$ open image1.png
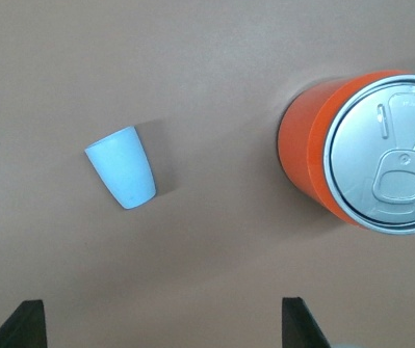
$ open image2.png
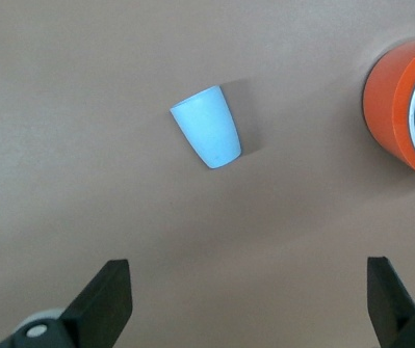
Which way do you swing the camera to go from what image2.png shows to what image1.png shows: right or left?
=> Right.
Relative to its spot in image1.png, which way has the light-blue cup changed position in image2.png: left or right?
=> Right.
